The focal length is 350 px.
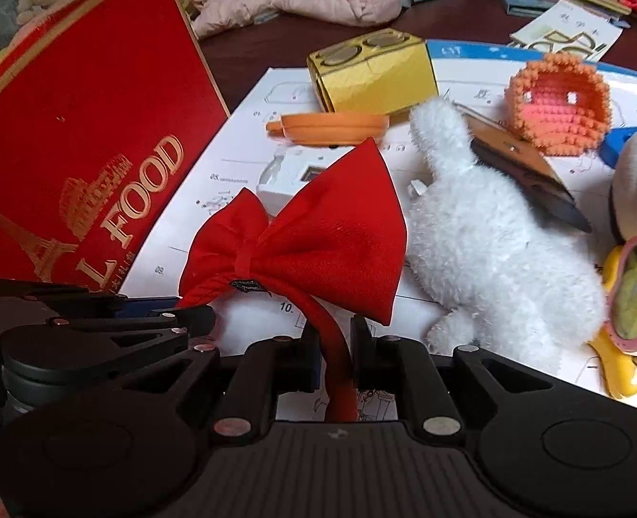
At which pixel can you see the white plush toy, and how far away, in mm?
(496, 253), 157 mm

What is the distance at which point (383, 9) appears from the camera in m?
0.547

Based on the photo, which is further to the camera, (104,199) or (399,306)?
(104,199)

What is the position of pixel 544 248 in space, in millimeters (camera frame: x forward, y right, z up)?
(149, 109, 4)

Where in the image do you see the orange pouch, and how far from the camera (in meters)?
[333,126], 0.256 meters

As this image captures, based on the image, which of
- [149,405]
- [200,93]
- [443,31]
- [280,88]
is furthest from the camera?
[443,31]

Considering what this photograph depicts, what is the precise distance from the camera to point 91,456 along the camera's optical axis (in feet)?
0.144

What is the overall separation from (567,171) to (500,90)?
0.128 metres

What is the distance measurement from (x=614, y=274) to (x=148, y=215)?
15.35 inches

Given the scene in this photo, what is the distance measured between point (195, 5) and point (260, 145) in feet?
2.111

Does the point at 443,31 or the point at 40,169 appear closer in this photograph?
the point at 40,169

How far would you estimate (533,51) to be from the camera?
0.332 meters

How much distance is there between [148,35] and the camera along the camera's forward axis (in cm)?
25.0

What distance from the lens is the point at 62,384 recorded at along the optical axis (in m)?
0.088

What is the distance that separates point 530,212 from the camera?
157mm

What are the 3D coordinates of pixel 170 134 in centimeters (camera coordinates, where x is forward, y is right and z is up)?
(32.5, -15.2, 12.4)

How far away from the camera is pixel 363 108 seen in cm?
27.8

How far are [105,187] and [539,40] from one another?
56.7 cm

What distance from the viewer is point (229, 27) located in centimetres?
65.3
